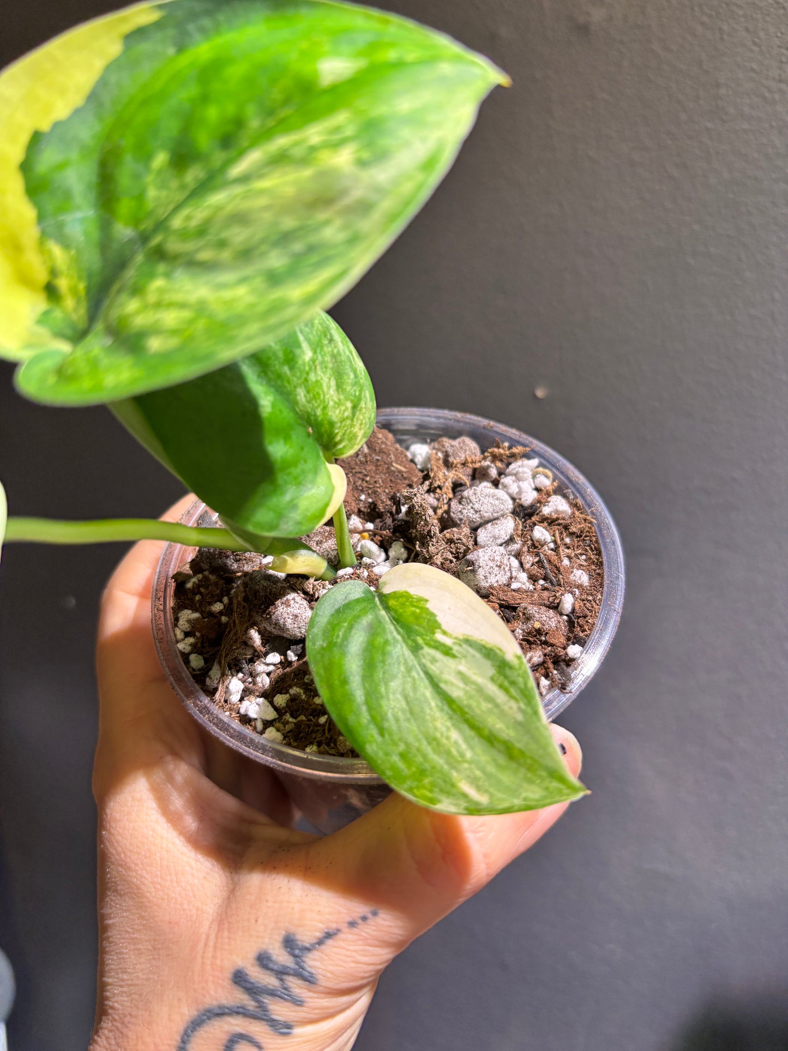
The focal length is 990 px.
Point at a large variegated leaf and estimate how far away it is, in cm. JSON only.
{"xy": [435, 694], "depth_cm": 16.7}
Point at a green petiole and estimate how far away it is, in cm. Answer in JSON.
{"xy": [343, 538], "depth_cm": 20.4}
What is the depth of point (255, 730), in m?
0.201
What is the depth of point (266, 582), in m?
0.209
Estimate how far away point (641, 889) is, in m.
0.299
